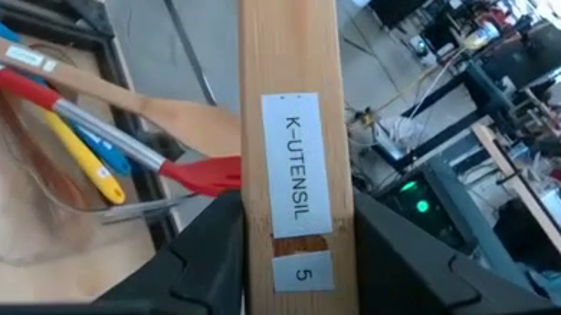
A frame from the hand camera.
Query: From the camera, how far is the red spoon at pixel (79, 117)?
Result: The camera is separated from the red spoon at pixel (79, 117) by 0.38 m.
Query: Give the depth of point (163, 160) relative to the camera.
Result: Point (163, 160) has a depth from the camera of 0.39 m.
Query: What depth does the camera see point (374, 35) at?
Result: The image puts point (374, 35) at a depth of 5.33 m.
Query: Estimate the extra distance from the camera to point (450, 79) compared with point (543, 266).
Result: The additional distance from the camera to point (450, 79), beyond point (543, 266), is 0.72 m.
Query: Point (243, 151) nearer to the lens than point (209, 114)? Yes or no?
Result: yes
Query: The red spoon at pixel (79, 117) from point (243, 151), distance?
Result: The segment joining the red spoon at pixel (79, 117) and point (243, 151) has a length of 0.33 m.
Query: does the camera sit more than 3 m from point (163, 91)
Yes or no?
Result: no
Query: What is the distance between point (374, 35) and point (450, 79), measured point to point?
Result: Going straight from point (374, 35) to point (450, 79) covers 1.90 m.
